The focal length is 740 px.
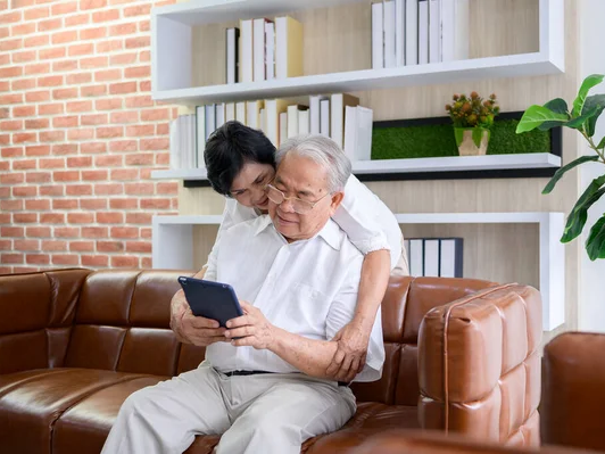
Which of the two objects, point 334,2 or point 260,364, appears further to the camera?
point 334,2

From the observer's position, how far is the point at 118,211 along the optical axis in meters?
4.49

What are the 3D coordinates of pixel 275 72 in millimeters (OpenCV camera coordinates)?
(-125, -723, 3446)

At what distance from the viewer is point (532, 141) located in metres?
3.05

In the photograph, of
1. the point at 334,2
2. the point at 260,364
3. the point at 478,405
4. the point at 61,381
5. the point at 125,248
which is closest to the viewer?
the point at 478,405

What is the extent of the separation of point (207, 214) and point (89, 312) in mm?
1013

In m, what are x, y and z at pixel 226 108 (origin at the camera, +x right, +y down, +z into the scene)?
(-0.36, -0.57, 3.54)

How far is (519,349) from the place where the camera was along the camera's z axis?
1860 mm

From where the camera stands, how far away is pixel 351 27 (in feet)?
11.4

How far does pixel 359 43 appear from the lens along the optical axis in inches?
136

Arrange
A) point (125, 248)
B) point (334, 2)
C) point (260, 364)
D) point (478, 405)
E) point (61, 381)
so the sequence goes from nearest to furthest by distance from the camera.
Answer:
1. point (478, 405)
2. point (260, 364)
3. point (61, 381)
4. point (334, 2)
5. point (125, 248)

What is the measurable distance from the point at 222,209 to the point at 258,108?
0.62 m

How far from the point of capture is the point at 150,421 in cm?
195

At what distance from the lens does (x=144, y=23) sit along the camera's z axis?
14.3 feet

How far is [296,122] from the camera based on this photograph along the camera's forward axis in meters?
3.39

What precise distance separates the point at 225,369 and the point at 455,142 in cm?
160

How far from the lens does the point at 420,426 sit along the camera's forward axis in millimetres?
1777

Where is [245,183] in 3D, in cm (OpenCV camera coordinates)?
(-17, -13, 222)

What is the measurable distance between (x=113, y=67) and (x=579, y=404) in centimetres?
378

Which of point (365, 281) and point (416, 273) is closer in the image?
point (365, 281)

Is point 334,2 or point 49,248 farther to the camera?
point 49,248

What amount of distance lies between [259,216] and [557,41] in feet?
4.88

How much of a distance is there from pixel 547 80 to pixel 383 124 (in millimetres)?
732
